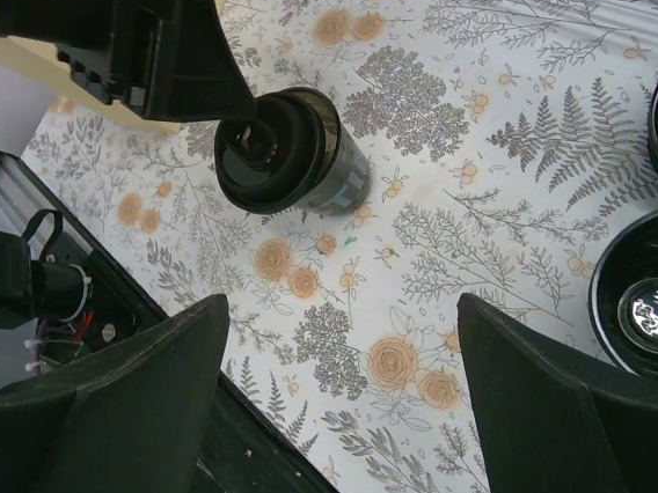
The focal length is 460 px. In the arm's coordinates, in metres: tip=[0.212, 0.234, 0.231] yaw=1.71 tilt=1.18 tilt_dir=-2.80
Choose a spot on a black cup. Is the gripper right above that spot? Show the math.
Black cup: at (652, 288)
Going straight down, the gripper lands at: (469, 340)
Error right in the picture ~ 0.118 m
Error up in the picture ~ 0.027 m
Picture right, in the arm's axes = (cos(yaw), sin(yaw)) = (cos(1.71), sin(1.71)) = (-0.139, 0.990)
Picture up, in the arm's axes = (-sin(yaw), cos(yaw)) = (-0.990, -0.139)
Move = error right * picture right + error up * picture up = 0.118 * (-0.139, 0.990) + 0.027 * (-0.990, -0.139) = (-0.043, 0.113) m
Goal = tip + move = (0.212, 0.234) + (-0.043, 0.113) = (0.169, 0.347) m
Length of the move = sqrt((-0.043)**2 + 0.113**2) = 0.121 m
Lined up (within 0.02 m)? 0.121 >= 0.02, so no
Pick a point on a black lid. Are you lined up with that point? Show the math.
Black lid: at (269, 189)
Going straight down, the gripper lands at: (469, 340)
Error right in the picture ~ -0.105 m
Error up in the picture ~ 0.095 m
Picture right, in the arm's axes = (cos(yaw), sin(yaw)) = (cos(1.71), sin(1.71)) = (-0.139, 0.990)
Picture up, in the arm's axes = (-sin(yaw), cos(yaw)) = (-0.990, -0.139)
Move = error right * picture right + error up * picture up = -0.105 * (-0.139, 0.990) + 0.095 * (-0.990, -0.139) = (-0.079, -0.117) m
Goal = tip + move = (0.212, 0.234) + (-0.079, -0.117) = (0.133, 0.117) m
Length of the move = sqrt((-0.079)**2 + (-0.117)**2) = 0.141 m
Lined up (within 0.02 m)? 0.141 >= 0.02, so no
